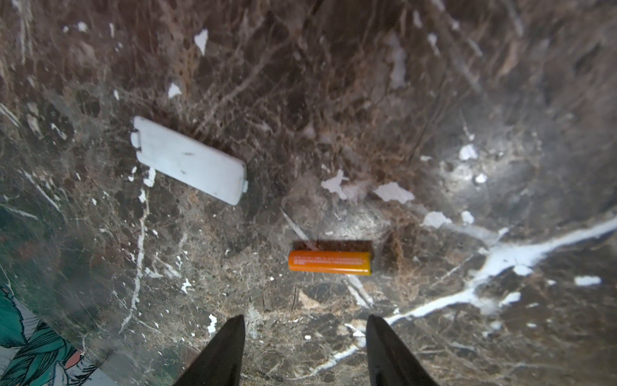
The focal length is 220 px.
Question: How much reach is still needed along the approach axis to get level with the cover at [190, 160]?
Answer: That'd be 46mm.

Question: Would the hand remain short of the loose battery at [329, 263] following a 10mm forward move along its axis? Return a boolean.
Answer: True

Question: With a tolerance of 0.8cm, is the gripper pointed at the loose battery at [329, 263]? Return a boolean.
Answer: False

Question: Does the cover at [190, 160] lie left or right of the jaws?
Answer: From what I can see, left.

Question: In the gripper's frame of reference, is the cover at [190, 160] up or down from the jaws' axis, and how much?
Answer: Move the gripper 55mm up.

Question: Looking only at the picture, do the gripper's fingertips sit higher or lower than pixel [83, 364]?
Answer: The gripper's fingertips are higher in the picture.

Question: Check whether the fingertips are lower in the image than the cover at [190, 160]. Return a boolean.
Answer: True.

